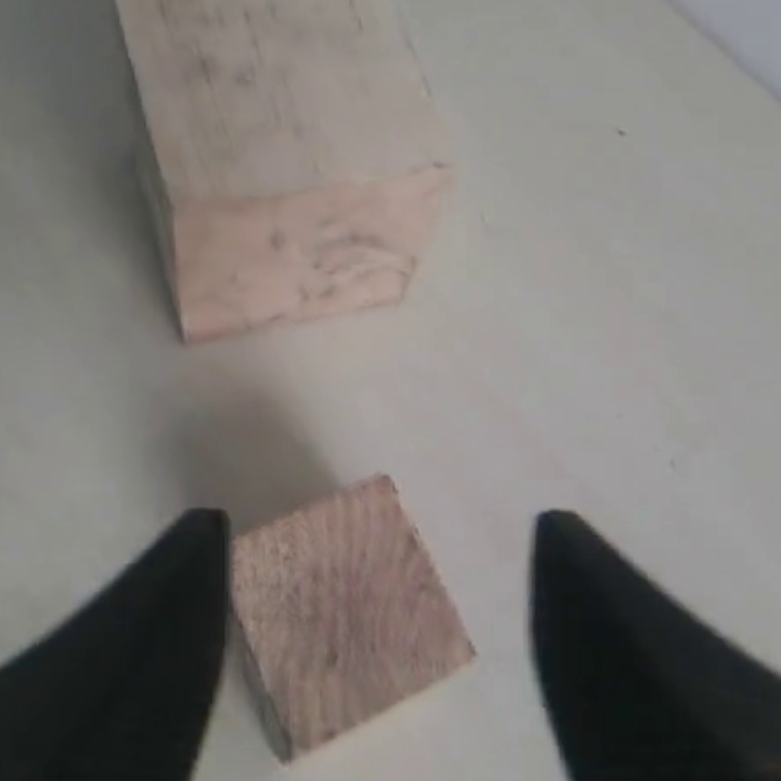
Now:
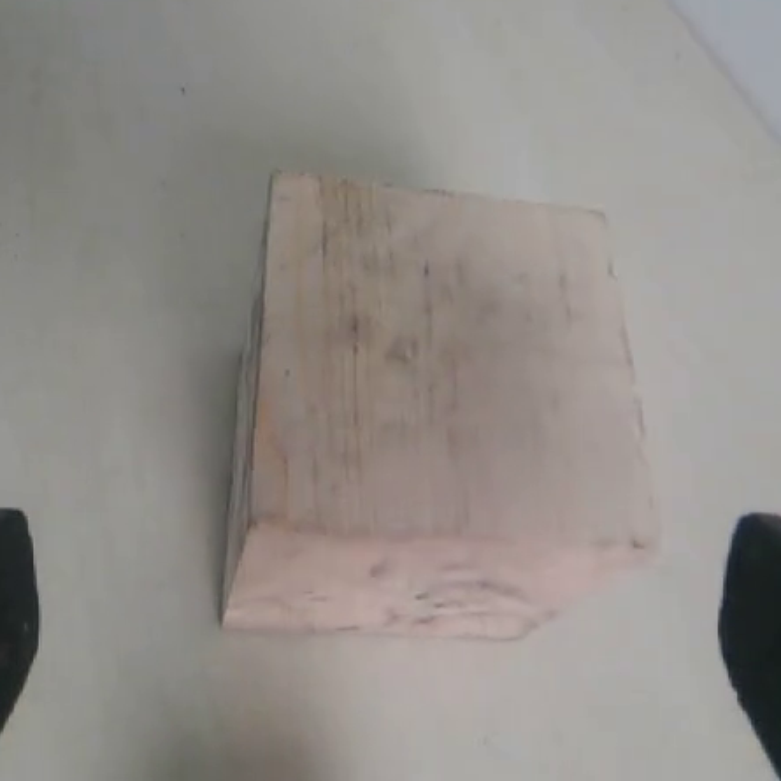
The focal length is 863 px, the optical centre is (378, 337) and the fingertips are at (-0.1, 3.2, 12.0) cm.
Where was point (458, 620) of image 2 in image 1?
[352, 286]
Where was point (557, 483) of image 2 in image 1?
[381, 143]
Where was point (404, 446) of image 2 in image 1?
[263, 140]
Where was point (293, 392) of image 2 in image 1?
[173, 118]
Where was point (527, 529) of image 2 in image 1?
[362, 172]
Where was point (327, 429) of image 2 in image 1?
[205, 139]
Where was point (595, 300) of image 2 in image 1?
[377, 12]
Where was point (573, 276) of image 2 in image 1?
out of view
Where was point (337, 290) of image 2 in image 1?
[183, 42]
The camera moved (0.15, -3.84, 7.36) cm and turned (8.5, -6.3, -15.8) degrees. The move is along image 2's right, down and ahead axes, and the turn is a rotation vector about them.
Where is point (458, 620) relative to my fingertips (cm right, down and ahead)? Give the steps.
Match in image 1: (352, 286)
Lens distortion: small
With the camera's turn undone = (352, 286) rotated by (-8.5, 6.3, 15.8) degrees = (443, 421)
Shift in y = 421 - 620 = -199 px
Pixels from centre = 421 - 337 = 84 px
Depth = (focal length * move down - pixels from centre * move ahead) / shift = (863 * (-3.84) - 84 * 7.36) / (-199) = (-3313.92 - 618.24) / (-199) = -3932.16 / (-199) = 19.8 cm
Right of the camera = (x - centre x) * depth / focal length = (458 - 378) * 19.8 / 863 = 1.8 cm
Down from the camera = (y - centre y) * depth / focal length = (620 - 337) * 19.8 / 863 = 6.5 cm
From the fingertips = (right, down, depth) - fingertips = (1.8, 6.5, 19.8) - (-0.1, 3.2, 12.0) = (1.9, 3.3, 7.8) cm
Between the fingers? no
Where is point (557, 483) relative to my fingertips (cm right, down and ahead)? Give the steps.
Match in image 1: (381, 143)
Lens distortion: small
With the camera's turn undone = (381, 143) rotated by (-8.5, 6.3, 15.8) degrees = (509, 292)
Shift in y = 292 - 483 = -191 px
Pixels from centre = 292 - 337 = -45 px
Depth = (focal length * move down - pixels from centre * move ahead) / shift = (863 * (-3.84) - (-45) * 7.36) / (-191) = (-3313.92 - (-331.2)) / (-191) = -2982.72 / (-191) = 15.6 cm
Right of the camera = (x - centre x) * depth / focal length = (557 - 378) * 15.6 / 863 = 3.2 cm
Down from the camera = (y - centre y) * depth / focal length = (483 - 337) * 15.6 / 863 = 2.6 cm
From the fingertips = (right, down, depth) - fingertips = (3.2, 2.6, 15.6) - (-0.1, 3.2, 12.0) = (3.3, -0.6, 3.6) cm
Between the fingers? no
